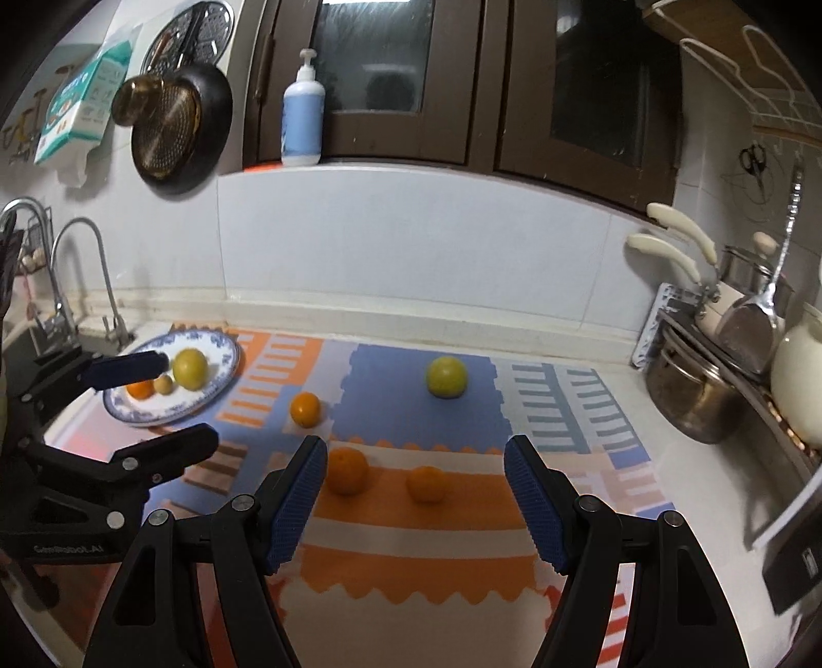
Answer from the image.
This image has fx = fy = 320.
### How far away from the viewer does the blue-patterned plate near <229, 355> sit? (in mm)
Somewhere near 374 millimetres.

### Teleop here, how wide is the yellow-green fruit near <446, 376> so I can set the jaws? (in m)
About 0.049 metres, judging by the image.

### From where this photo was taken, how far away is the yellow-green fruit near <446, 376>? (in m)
That's 0.349 metres.

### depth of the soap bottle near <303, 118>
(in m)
0.320 metres.

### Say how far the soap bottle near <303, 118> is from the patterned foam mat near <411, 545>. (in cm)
Somewhere around 49.7 centimetres.

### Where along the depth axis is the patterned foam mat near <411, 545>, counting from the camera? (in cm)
The patterned foam mat near <411, 545> sits about 21.0 centimetres away.

